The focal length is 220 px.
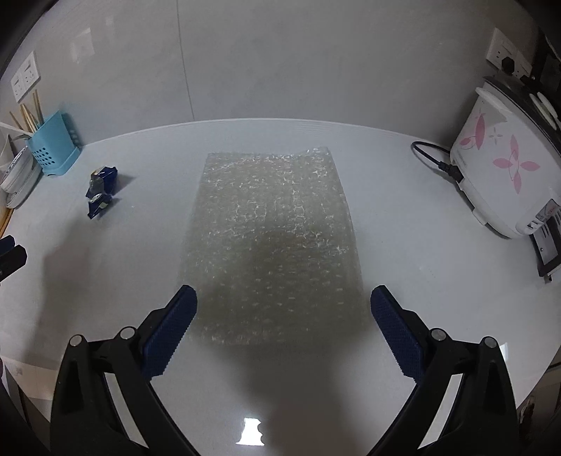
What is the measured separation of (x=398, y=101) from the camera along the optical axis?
0.29 metres

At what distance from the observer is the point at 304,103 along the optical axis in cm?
31.6

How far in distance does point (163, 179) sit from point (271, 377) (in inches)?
10.65

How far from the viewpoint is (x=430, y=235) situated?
0.23 metres

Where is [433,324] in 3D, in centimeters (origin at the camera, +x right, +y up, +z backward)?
(15.5, -10.1, -17.1)

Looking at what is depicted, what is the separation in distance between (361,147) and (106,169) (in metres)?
0.38

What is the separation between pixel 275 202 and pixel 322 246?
0.237ft

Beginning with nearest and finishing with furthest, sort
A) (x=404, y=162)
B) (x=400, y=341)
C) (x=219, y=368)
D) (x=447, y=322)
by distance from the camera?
(x=400, y=341) → (x=219, y=368) → (x=447, y=322) → (x=404, y=162)

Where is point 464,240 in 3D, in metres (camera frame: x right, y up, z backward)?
(0.256, -0.017, -0.231)

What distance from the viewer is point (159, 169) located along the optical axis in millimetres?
269

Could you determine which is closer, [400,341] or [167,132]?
[400,341]

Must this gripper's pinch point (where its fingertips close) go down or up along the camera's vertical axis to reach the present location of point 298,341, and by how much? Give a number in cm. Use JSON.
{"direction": "down", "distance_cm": 6.0}

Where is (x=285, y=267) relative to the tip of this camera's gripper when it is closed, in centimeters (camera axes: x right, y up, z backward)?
(-0.2, 0.0, -7.0)

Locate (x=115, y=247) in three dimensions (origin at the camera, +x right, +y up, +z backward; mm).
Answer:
(-203, -23, -199)

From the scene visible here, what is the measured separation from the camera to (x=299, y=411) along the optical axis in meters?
0.13

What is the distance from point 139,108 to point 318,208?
0.37 m

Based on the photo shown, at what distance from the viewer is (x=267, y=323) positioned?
17.2 cm

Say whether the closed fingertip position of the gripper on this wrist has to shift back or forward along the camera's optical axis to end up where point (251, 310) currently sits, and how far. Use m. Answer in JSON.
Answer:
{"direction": "forward", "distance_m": 0.048}

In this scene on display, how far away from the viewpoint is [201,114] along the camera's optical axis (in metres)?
0.32

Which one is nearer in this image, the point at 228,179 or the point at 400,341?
the point at 400,341

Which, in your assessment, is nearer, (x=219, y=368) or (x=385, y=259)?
(x=219, y=368)

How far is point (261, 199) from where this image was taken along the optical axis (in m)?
0.24

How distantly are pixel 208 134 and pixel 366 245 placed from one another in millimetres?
289

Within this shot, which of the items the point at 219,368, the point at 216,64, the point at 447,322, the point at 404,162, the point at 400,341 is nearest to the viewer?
the point at 400,341

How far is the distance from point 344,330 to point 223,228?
154 mm

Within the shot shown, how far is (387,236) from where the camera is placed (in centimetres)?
22.7

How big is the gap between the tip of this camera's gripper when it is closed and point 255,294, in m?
0.07
